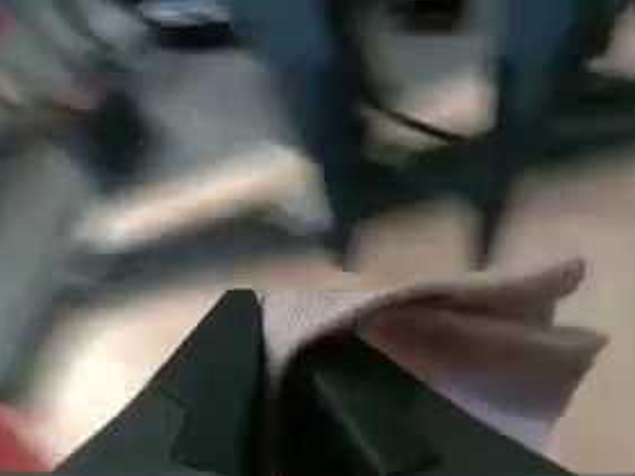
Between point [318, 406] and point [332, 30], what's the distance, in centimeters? 13.1 cm
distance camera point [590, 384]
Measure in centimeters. 44.0 cm
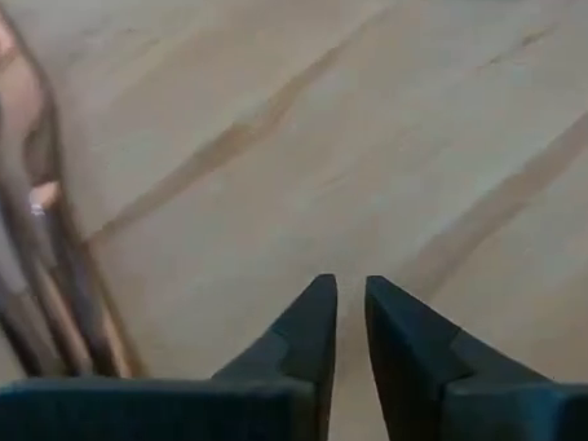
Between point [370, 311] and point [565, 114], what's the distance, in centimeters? 14.0 cm
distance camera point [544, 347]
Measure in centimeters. 16.1 cm
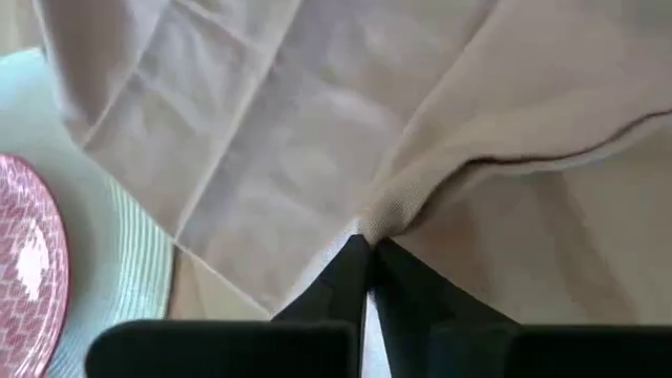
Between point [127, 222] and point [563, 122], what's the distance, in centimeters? 28.4 cm
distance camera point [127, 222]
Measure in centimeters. 25.0 cm
